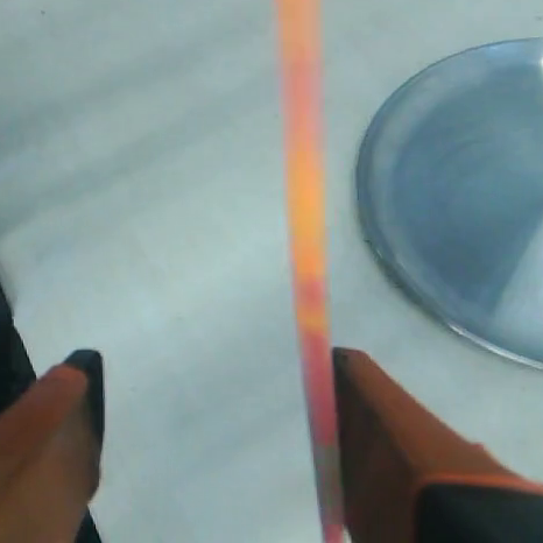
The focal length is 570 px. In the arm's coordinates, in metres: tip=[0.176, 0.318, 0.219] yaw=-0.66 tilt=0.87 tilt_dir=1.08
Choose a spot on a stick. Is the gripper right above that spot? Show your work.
Stick: pixel (303, 218)
Going straight down, the gripper lands at: (292, 492)
Error right in the picture: about 0.017 m
Error up in the picture: about 0.182 m
Picture right, in the arm's axes = (cos(yaw), sin(yaw)) = (cos(-0.66), sin(-0.66)) = (0.790, -0.613)
Picture up, in the arm's axes = (-sin(yaw), cos(yaw)) = (0.613, 0.790)
Move = error right * picture right + error up * picture up = 0.017 * (0.790, -0.613) + 0.182 * (0.613, 0.790) = (0.125, 0.133) m
Target = tip + move = (0.176, 0.318) + (0.125, 0.133) = (0.301, 0.451) m
Length of the move = sqrt(0.125^2 + 0.133^2) = 0.183 m
Lined up (within 0.02 m)? 0.183 >= 0.02, so no
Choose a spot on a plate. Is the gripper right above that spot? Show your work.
Plate: pixel (503, 194)
Going straight down, the gripper lands at: (292, 492)
Error right in the picture: about 0.154 m
Error up in the picture: about 0.189 m
Picture right, in the arm's axes = (cos(yaw), sin(yaw)) = (cos(-0.66), sin(-0.66)) = (0.790, -0.613)
Picture up, in the arm's axes = (-sin(yaw), cos(yaw)) = (0.613, 0.790)
Move = error right * picture right + error up * picture up = 0.154 * (0.790, -0.613) + 0.189 * (0.613, 0.790) = (0.238, 0.055) m
Target = tip + move = (0.176, 0.318) + (0.238, 0.055) = (0.414, 0.373) m
Length of the move = sqrt(0.238^2 + 0.055^2) = 0.244 m
Lined up (within 0.02 m)? 0.244 >= 0.02, so no
